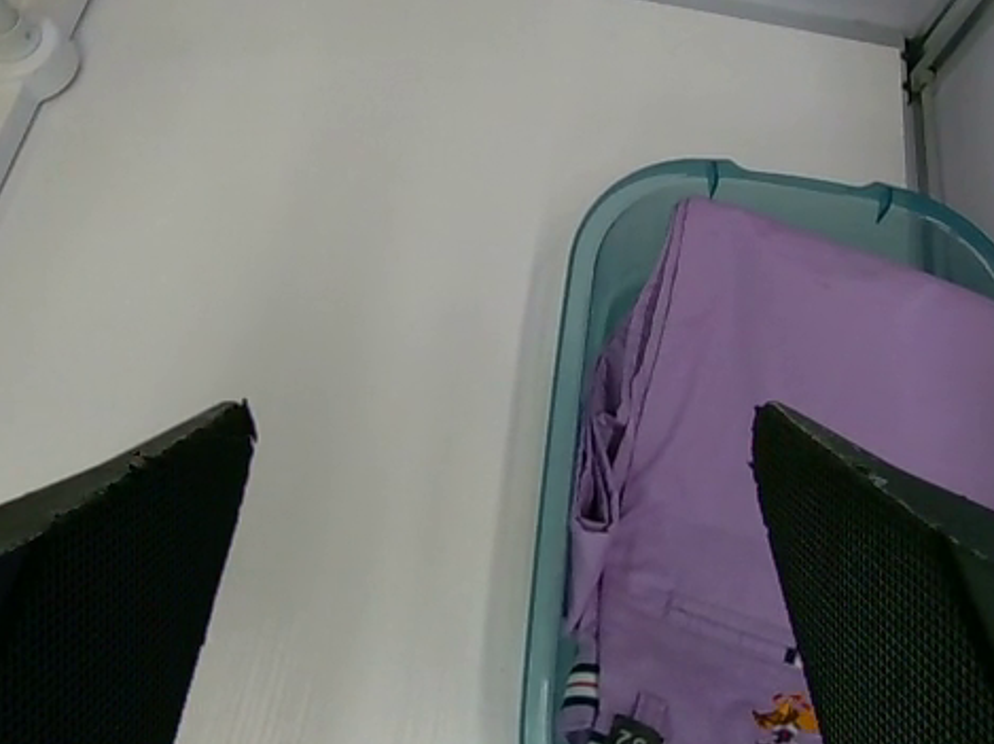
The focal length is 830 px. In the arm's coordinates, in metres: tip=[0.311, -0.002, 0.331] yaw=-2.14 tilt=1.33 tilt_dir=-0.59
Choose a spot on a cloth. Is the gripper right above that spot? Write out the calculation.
Cloth: pixel (967, 393)
Spot straight below the gripper: (455, 612)
Gap right in the image ≈ 0.238 m
Gap up in the image ≈ 0.087 m
Image right, in the arm's axes = (cos(yaw), sin(yaw)) = (cos(-2.14), sin(-2.14)) = (-0.539, -0.842)
Image up, in the arm's axes = (-sin(yaw), cos(yaw)) = (0.842, -0.539)
Move = gap right × image right + gap up × image up = 0.238 × (-0.539, -0.842) + 0.087 × (0.842, -0.539) = (-0.055, -0.247) m
New position = tip + move = (0.311, -0.002) + (-0.055, -0.247) = (0.256, -0.249) m
Distance to move = √((-0.055)² + (-0.247)²) = 0.253 m
Lined up (within 0.02 m)? 0.253 ≥ 0.02, so no
